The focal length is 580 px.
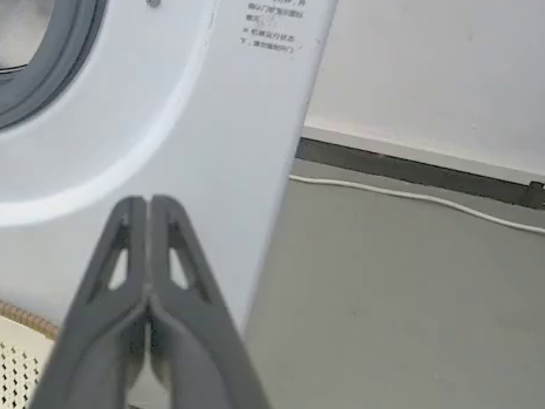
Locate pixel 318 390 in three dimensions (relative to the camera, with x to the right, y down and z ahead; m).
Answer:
(0.048, 0.213, 0.695)

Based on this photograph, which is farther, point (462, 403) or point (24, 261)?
point (462, 403)

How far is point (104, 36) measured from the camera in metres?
0.348

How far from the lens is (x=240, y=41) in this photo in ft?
1.045

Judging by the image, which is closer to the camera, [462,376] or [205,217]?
[205,217]

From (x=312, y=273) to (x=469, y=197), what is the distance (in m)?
0.326

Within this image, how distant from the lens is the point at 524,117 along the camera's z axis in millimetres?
923

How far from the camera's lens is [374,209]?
95.7 centimetres

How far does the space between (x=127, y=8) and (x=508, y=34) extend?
0.659 m

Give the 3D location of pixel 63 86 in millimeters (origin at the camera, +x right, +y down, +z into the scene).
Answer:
(-144, -83, 378)

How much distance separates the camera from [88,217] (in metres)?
0.417

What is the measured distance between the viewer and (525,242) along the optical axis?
0.965 m

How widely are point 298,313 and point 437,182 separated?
0.370 m

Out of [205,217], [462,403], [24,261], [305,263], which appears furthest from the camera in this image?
[305,263]

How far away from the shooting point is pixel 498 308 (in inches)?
33.46

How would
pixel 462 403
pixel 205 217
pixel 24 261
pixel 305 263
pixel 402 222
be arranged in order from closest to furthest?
pixel 205 217
pixel 24 261
pixel 462 403
pixel 305 263
pixel 402 222

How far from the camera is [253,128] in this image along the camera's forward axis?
352 mm

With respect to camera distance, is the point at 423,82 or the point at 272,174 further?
the point at 423,82

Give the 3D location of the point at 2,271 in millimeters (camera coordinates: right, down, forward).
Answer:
(-240, 61, 479)

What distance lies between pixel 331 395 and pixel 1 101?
49.8cm

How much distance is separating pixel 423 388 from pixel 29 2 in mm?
614

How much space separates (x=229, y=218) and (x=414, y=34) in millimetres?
571

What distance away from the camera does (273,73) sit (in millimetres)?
328
